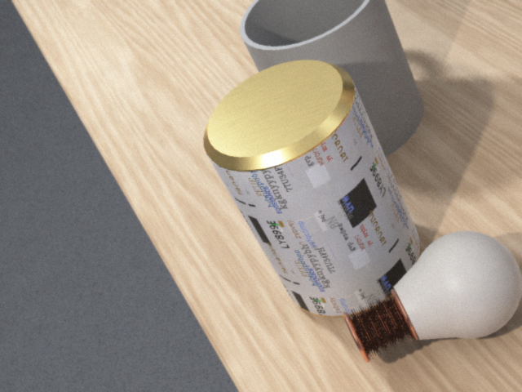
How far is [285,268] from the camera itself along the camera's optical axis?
449 mm

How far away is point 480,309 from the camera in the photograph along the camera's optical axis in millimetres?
395

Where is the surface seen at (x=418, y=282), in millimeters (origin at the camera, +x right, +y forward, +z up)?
(69, 406, -38)

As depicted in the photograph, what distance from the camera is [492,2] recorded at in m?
0.610

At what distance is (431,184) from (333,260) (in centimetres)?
10.2

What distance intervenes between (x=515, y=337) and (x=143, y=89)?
388mm

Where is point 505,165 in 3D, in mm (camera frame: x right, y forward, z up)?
(130, 496, 16)

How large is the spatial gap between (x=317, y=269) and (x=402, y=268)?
0.045 m

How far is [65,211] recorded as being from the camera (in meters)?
1.808

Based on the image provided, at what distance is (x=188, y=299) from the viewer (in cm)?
52.1

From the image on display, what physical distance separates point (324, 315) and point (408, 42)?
0.230m

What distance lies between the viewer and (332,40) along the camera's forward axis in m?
0.489

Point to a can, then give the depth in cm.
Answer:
[313, 185], 40.6 cm

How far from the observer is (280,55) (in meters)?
0.498

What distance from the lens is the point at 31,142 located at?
2.063 meters

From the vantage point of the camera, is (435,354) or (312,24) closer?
(435,354)

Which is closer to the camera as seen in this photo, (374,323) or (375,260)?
(374,323)

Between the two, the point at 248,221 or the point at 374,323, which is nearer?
the point at 374,323
